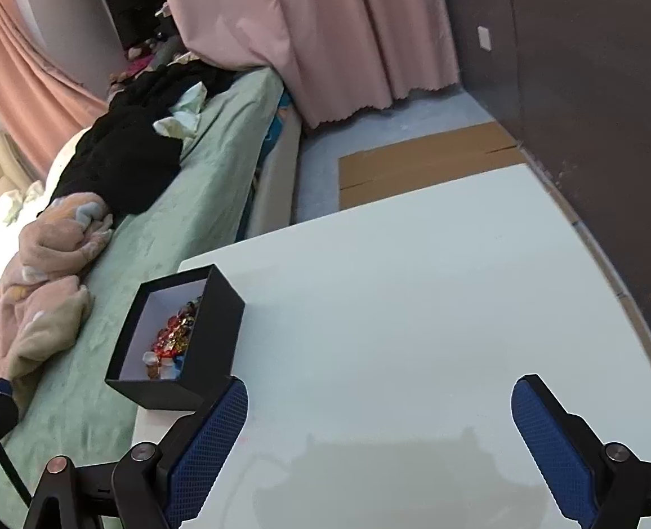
- distance pixel (267, 73) to pixel (330, 176) (cm): 47.5
- distance pixel (624, 391) to pixel (121, 205) (cm): 80.6
- distance pixel (124, 64) to pixel (397, 138) (cm): 203.7
- measured depth of pixel (624, 391) (cm): 14.4
- pixel (330, 176) z distance from camera (cm): 129.2
- lens-to-pixel (121, 205) distance (cm): 62.9
